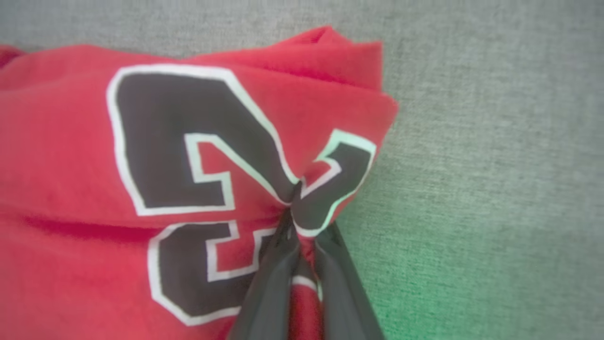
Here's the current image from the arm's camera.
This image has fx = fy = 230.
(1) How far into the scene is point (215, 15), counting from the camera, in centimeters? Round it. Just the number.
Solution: 10
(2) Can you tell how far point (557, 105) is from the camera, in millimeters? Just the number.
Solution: 84
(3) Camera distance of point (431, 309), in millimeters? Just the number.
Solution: 89
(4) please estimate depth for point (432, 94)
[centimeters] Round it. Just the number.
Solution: 9
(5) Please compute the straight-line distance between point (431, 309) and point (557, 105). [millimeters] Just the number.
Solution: 93
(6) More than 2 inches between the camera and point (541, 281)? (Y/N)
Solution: Y
